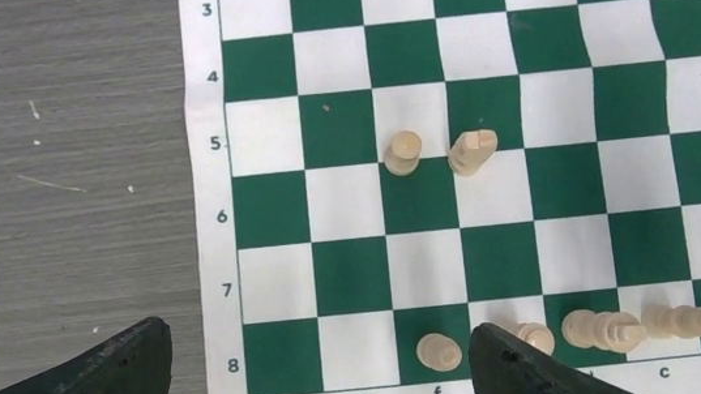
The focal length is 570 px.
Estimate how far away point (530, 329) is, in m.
0.255
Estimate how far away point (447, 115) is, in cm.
28.3
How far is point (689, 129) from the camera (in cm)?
28.1
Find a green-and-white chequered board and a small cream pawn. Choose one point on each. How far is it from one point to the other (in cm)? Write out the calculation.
Green-and-white chequered board: pixel (648, 64), depth ≈ 28.3 cm
Small cream pawn: pixel (436, 348), depth ≈ 26.4 cm
Difference in the image plane ≈ 18.0 cm
Depth difference = 28.3 − 26.4 = 1.9 cm
Total distance = √(difference in the image plane² + depth difference²) = √(18.0² + 1.9²) = 18.1 cm
